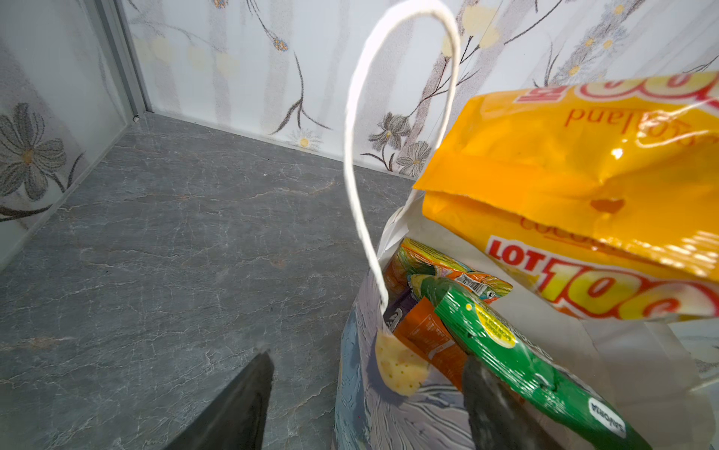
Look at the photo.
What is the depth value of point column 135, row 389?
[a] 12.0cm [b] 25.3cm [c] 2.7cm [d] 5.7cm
b
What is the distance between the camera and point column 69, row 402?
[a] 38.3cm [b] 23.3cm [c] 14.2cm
b
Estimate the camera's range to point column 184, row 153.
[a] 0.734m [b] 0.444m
b
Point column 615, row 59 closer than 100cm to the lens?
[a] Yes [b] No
a
